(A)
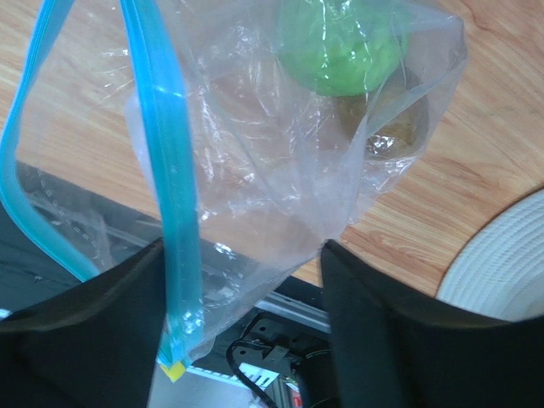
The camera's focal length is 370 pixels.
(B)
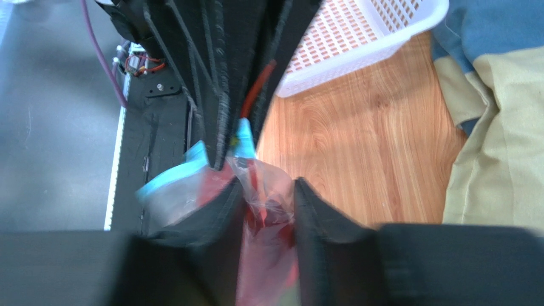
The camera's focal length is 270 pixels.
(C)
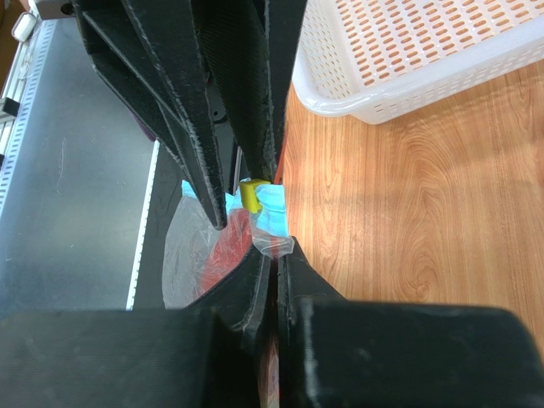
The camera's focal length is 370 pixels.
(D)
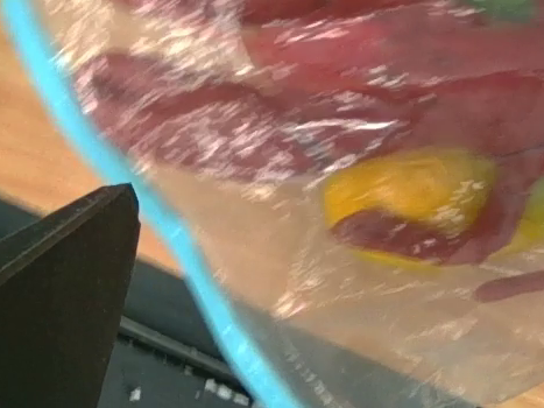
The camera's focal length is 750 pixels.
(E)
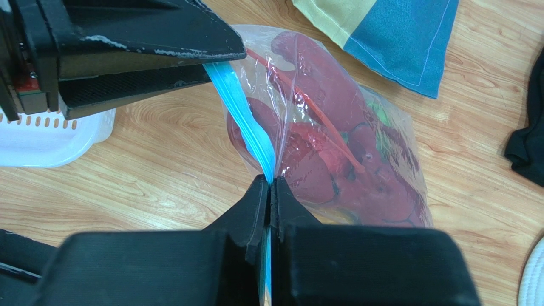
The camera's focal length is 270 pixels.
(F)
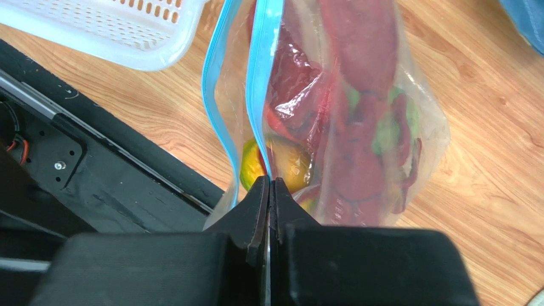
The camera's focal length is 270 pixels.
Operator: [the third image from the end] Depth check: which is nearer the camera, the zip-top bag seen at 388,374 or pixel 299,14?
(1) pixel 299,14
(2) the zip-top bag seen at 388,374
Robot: 1
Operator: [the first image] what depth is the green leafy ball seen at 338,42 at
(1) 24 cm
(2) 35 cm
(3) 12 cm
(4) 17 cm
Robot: 1
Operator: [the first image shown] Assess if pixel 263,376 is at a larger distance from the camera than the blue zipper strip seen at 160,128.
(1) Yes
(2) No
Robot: 1
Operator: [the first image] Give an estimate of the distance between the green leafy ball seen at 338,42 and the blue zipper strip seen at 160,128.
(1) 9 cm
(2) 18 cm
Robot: 2
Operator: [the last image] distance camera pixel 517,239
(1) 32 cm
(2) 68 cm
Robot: 1
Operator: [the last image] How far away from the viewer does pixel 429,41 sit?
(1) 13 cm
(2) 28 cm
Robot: 2
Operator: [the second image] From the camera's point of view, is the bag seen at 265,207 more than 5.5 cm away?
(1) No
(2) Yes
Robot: 2
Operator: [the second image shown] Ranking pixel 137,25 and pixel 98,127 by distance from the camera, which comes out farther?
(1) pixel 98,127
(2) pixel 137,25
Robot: 1
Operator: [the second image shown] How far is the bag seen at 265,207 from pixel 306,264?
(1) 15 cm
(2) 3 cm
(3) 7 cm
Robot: 2
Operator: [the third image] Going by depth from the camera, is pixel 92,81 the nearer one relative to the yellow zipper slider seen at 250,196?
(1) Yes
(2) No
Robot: 2
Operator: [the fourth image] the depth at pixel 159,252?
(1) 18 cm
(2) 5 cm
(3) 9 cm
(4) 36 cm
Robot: 4
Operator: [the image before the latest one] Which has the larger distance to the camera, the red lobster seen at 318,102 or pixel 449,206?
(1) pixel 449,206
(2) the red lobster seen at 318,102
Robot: 1
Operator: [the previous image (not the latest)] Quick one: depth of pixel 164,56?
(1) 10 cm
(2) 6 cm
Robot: 1
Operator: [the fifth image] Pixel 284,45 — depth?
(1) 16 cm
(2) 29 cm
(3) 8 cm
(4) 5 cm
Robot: 1
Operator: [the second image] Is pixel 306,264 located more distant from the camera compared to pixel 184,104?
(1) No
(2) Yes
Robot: 1
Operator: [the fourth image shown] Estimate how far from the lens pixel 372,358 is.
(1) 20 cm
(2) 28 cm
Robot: 2
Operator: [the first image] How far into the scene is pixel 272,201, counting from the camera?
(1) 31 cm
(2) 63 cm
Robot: 1
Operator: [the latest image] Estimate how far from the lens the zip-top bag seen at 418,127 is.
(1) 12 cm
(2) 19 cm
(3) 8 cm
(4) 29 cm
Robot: 4
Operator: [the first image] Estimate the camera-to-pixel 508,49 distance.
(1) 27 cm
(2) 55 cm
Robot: 1
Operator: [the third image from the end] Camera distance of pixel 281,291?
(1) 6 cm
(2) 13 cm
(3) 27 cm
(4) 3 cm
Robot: 3
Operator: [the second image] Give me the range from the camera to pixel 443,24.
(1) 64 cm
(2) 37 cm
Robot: 2
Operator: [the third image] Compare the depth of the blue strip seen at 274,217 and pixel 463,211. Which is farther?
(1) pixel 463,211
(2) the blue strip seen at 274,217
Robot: 1
